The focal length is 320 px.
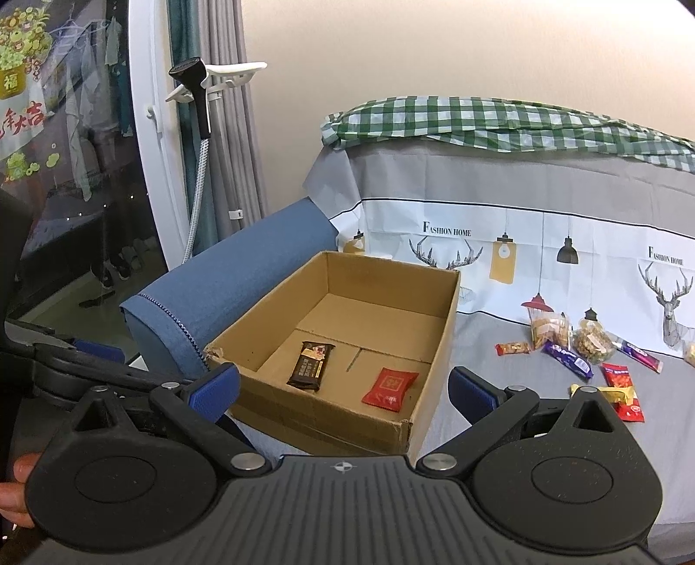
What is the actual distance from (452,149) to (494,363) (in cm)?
52.6

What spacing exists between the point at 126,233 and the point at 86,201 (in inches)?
13.18

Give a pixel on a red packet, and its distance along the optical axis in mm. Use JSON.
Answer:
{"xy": [389, 387], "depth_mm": 436}

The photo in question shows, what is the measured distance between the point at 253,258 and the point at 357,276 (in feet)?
0.673

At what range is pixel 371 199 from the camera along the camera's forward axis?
2.732 ft

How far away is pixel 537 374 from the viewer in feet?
1.542

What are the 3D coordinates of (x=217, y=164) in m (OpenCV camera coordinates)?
(-0.400, -0.398, 0.916)

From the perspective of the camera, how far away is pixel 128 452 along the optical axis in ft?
0.166

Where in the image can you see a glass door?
[87,195]

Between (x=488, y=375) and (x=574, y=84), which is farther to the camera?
(x=574, y=84)

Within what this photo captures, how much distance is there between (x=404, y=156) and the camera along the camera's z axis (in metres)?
0.784

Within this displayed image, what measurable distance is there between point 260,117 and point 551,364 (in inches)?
47.86

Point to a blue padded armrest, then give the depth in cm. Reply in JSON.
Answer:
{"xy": [226, 296], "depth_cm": 50.7}

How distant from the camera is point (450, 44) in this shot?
0.710 meters

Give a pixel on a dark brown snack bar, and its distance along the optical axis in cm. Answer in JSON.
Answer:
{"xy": [312, 365], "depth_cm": 48.2}

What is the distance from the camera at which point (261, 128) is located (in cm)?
111.5

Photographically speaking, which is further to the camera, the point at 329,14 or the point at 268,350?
the point at 329,14

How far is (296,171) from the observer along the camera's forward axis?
1.139 m

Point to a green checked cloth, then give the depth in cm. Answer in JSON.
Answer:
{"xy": [499, 126], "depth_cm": 65.9}

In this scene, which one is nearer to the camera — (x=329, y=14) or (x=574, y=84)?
(x=574, y=84)

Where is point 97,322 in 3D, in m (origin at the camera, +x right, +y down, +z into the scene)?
(-1.433, 0.183, 1.475)

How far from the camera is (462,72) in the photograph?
2.435ft

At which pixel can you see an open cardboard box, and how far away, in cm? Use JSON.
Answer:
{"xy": [442, 339], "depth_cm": 38.9}
